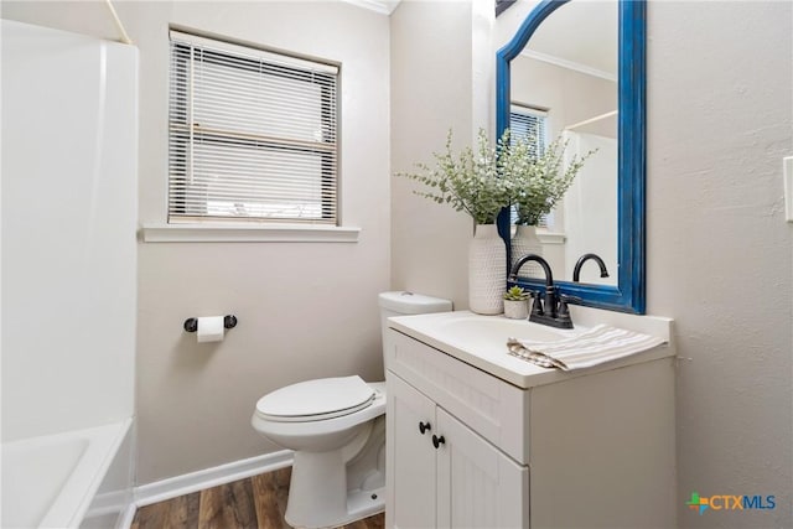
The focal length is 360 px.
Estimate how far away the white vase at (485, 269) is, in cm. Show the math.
Edges: (487, 224), (487, 315)
Actual span ≈ 31.2 cm
Span in the image = 315 - 224 = 91 px
Distance = focal length × actual span / span in the image = 360 × 31.2 / 91 = 123.4 cm
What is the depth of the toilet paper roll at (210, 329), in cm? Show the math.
Edges: (196, 329), (225, 329)
Actual span ≈ 12.3 cm
Span in the image = 225 - 196 = 29 px
Distance = focal length × actual span / span in the image = 360 × 12.3 / 29 = 152.7 cm
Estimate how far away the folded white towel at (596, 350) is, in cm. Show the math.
Edges: (516, 357), (659, 336)
Actual span ≈ 30.6 cm
Span in the image = √((659 - 516)² + (357 - 336)²) = 145 px
Distance = focal length × actual span / span in the image = 360 × 30.6 / 145 = 76.0 cm
